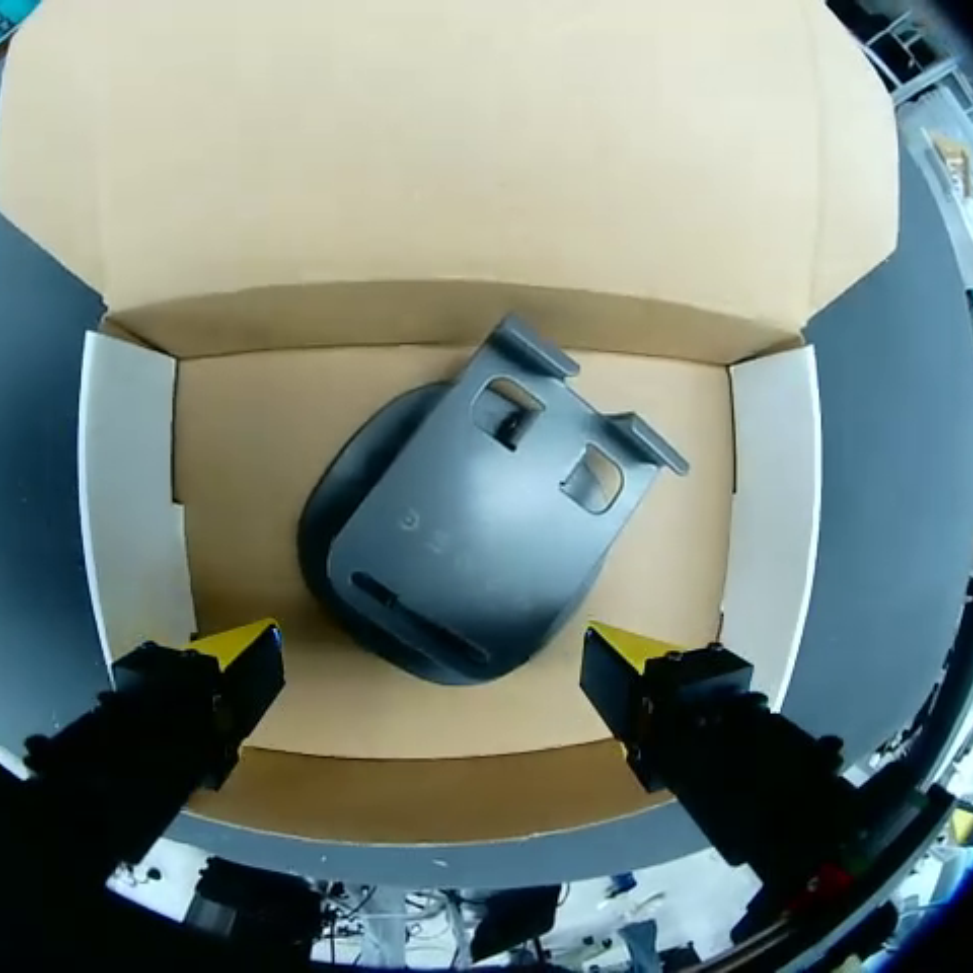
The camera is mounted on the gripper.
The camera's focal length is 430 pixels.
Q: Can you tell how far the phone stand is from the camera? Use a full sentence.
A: The phone stand appears at a camera distance of 9.7 cm.
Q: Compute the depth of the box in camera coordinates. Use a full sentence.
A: From the viewpoint of this photo, the box is 9.9 cm away.
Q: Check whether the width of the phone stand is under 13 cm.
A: yes
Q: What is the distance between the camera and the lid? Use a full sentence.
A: The range from the camera to the lid is 6.4 cm.
